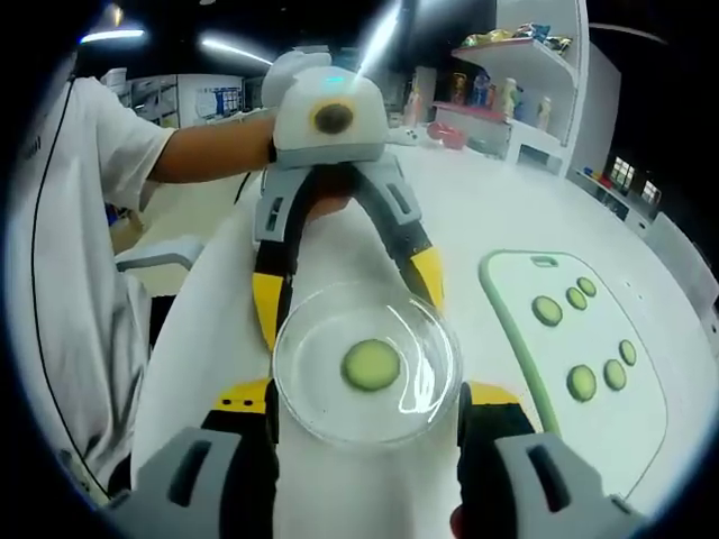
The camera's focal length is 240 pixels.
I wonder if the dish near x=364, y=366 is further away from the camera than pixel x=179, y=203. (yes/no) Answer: No
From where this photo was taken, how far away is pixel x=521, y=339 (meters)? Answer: Approximately 0.143 m
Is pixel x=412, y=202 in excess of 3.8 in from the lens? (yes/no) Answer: Yes
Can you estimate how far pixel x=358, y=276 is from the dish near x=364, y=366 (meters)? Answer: Approximately 0.082 m
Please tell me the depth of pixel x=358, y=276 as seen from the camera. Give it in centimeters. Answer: Approximately 19.1 cm
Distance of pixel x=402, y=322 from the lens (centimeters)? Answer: Approximately 15.2 cm
